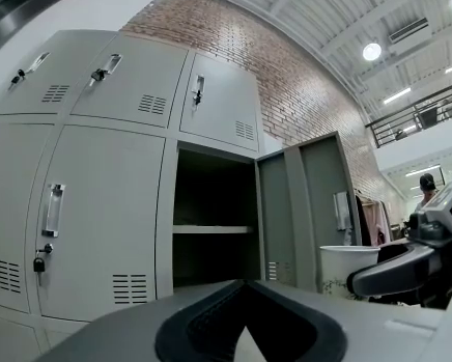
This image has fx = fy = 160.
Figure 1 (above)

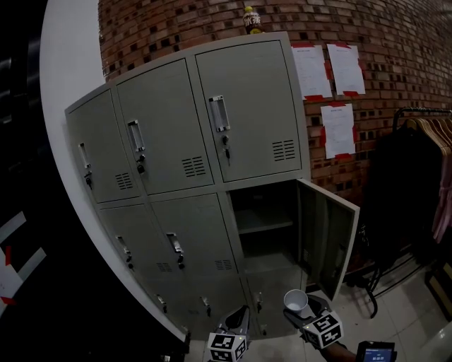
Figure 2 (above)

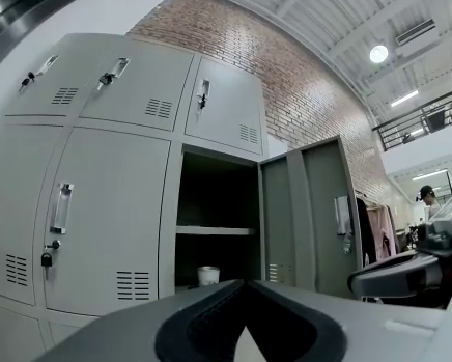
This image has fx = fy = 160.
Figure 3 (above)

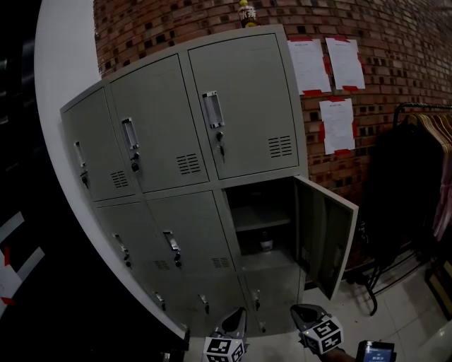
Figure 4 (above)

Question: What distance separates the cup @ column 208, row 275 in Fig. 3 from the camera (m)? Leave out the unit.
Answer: 0.402

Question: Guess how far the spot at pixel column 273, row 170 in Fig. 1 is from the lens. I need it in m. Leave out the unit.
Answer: 0.454

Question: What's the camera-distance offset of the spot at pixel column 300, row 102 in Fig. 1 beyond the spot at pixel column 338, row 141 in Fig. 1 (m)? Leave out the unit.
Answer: 1.398

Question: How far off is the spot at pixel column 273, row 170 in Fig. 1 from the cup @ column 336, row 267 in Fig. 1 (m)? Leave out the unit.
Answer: 0.345

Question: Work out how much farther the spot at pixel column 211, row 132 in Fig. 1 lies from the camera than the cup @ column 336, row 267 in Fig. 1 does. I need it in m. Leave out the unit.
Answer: 0.323

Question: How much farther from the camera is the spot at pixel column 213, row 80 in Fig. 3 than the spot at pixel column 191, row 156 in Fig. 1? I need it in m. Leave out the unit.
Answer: 0.085

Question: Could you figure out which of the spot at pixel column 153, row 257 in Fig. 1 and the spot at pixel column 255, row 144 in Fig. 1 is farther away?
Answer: spot at pixel column 255, row 144 in Fig. 1

